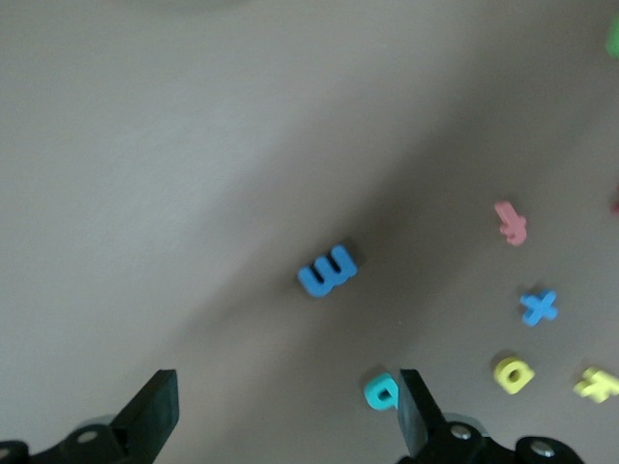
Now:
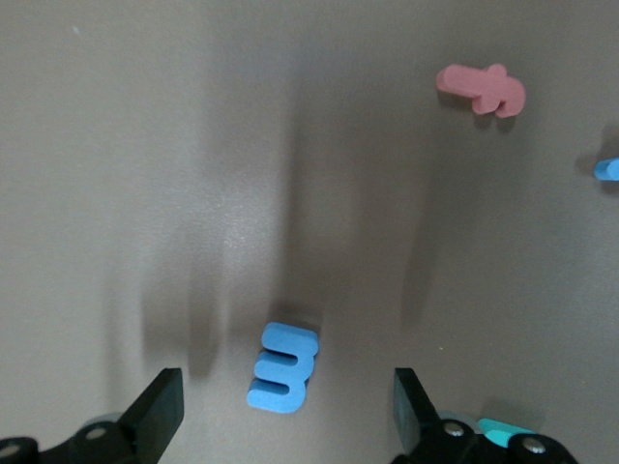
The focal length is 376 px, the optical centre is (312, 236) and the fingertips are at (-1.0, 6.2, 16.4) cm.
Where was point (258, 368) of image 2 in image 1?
[317, 260]
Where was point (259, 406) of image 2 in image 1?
[301, 280]
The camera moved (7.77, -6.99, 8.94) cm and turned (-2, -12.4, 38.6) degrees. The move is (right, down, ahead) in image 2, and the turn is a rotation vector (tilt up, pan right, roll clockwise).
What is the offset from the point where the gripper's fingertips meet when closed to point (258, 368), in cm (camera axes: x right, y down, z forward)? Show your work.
Same point in image 1: (317, 260)
Lens distortion: small
Without the rotation = (317, 260) rotated by (2, 12.4, -38.6) degrees = (404, 213)
Disparity in y = 213 - 368 = -155 px
Pixels from centre = 213 - 236 = -23 px
Depth = (focal length * move down - pixels from centre * move ahead) / disparity = (376 * (-6.99) - (-23) * 8.94) / (-155) = (-2628.24 - (-205.62)) / (-155) = -2422.62 / (-155) = 15.6 cm
Right of the camera = (x - centre x) * depth / focal length = (258 - 312) * 15.6 / 376 = -2.2 cm
Down from the camera = (y - centre y) * depth / focal length = (368 - 236) * 15.6 / 376 = 5.5 cm
Offset = (right, down, depth) - fingertips = (-2.2, 5.5, 15.6) - (-1.0, 6.2, 16.4) = (-1.2, -0.7, -0.8) cm
Would closing now pinch that exact spot? yes
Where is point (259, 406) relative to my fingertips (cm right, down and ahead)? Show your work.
Same point in image 1: (301, 280)
Lens distortion: small
Without the rotation = (301, 280) rotated by (2, 12.4, -38.6) degrees = (403, 239)
Disparity in y = 239 - 406 = -167 px
Pixels from centre = 239 - 236 = 3 px
Depth = (focal length * move down - pixels from centre * move ahead) / disparity = (376 * (-6.99) - 3 * 8.94) / (-167) = (-2628.24 - 26.82) / (-167) = -2655.06 / (-167) = 15.9 cm
Right of the camera = (x - centre x) * depth / focal length = (259 - 312) * 15.9 / 376 = -2.2 cm
Down from the camera = (y - centre y) * depth / focal length = (406 - 236) * 15.9 / 376 = 7.2 cm
Offset = (right, down, depth) - fingertips = (-2.2, 7.2, 15.9) - (-1.0, 6.2, 16.4) = (-1.2, 1.0, -0.5) cm
Would closing now pinch that exact spot? yes
